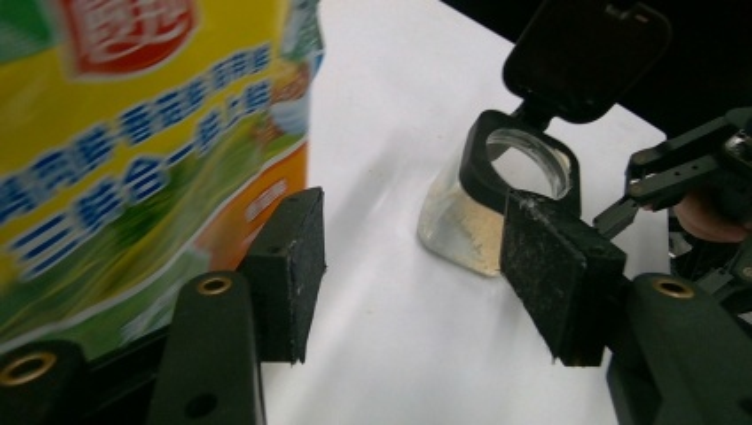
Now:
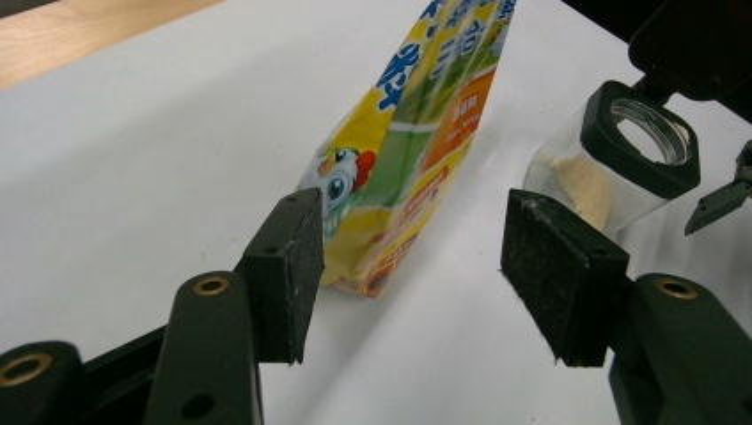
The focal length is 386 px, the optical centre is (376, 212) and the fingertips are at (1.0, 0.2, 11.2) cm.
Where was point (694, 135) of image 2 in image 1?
[575, 161]
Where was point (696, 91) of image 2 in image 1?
[573, 114]
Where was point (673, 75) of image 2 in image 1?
[549, 99]
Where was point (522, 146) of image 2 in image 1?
[417, 178]
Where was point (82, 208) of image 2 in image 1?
out of view
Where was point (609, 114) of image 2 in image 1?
[484, 150]
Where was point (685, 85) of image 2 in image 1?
[563, 109]
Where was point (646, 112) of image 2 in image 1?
[528, 139]
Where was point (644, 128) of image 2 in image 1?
[530, 155]
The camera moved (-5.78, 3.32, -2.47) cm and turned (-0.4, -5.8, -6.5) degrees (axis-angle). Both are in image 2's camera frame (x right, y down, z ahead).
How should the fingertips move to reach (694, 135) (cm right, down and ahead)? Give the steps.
Match in image 1: (575, 161)
Lens distortion: small
Without the rotation = (575, 161) rotated by (0.4, 5.8, 6.5) degrees = (633, 182)
Parallax in x = 633 - 694 = -61 px
Pixels from centre = 633 - 376 = 257 px
Depth = (focal length × move right - pixels from centre × move ahead) / parallax = (386 × (-5.78) - 257 × (-2.47)) / (-61) = (-2231.08 - (-634.79)) / (-61) = -1596.29 / (-61) = 26.2 cm
Right of the camera ≈ 21.8 cm
Down from the camera ≈ -5.3 cm
From the fingertips = (right, down, depth) - fingertips = (21.8, -5.3, 26.2) - (1.0, 0.2, 11.2) = (20.8, -5.5, 15.0) cm
Would the fingertips close on that exact spot? no
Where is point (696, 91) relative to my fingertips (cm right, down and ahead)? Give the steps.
Match in image 1: (573, 114)
Lens distortion: small
Without the rotation = (573, 114) rotated by (0.4, 5.8, 6.5) degrees = (636, 132)
Parallax in x = 636 - 696 = -60 px
Pixels from centre = 636 - 376 = 260 px
Depth = (focal length × move right - pixels from centre × move ahead) / parallax = (386 × (-5.78) - 260 × (-2.47)) / (-60) = (-2231.08 - (-642.2)) / (-60) = -1588.88 / (-60) = 26.5 cm
Right of the camera ≈ 22.2 cm
Down from the camera ≈ -8.5 cm
From the fingertips = (right, down, depth) - fingertips = (22.2, -8.5, 26.5) - (1.0, 0.2, 11.2) = (21.2, -8.7, 15.3) cm
Would the fingertips close on that exact spot? no
